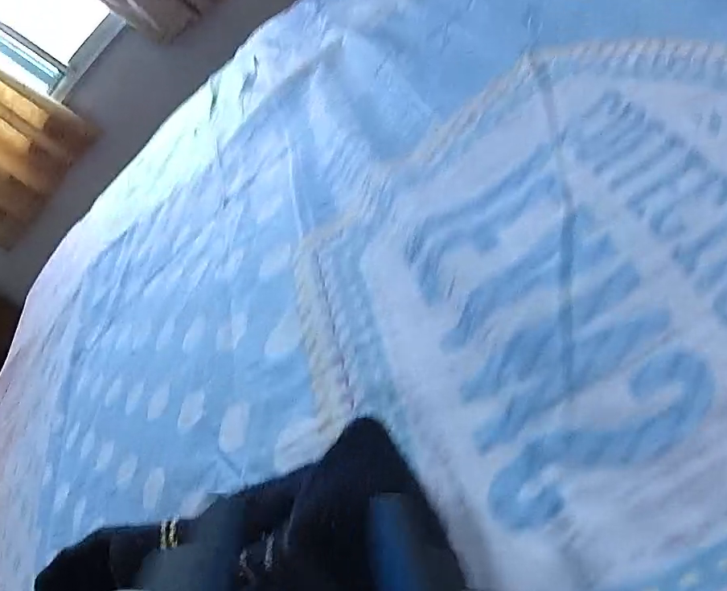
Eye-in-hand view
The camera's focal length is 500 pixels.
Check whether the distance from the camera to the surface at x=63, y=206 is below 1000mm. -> No
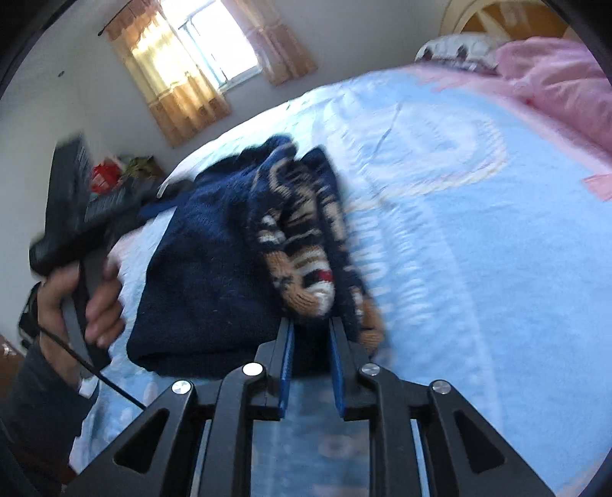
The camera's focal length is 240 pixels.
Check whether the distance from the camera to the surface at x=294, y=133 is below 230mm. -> No
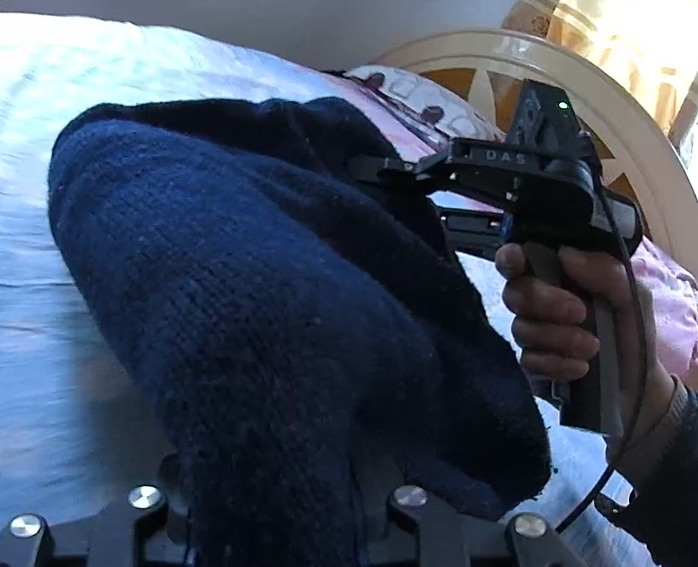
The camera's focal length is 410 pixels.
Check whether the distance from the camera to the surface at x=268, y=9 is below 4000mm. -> Yes
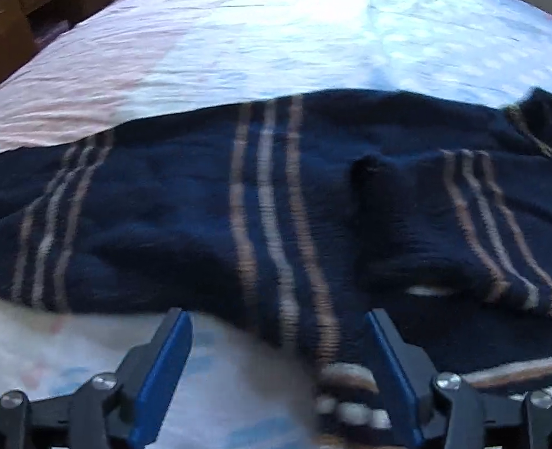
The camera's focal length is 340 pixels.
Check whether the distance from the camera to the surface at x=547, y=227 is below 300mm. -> Yes
